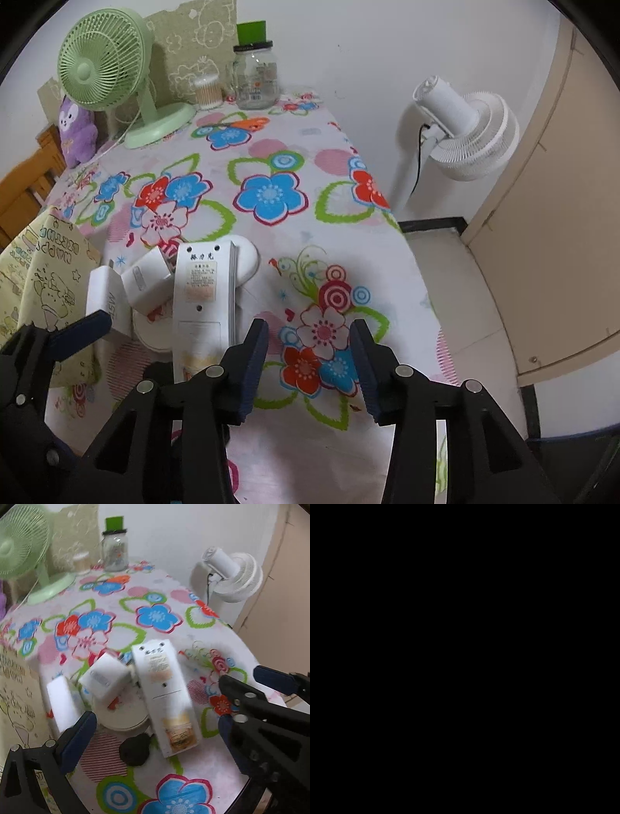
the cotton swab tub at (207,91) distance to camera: 36.7 cm
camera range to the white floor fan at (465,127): 40.5 cm
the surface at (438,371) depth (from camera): 15.8 cm
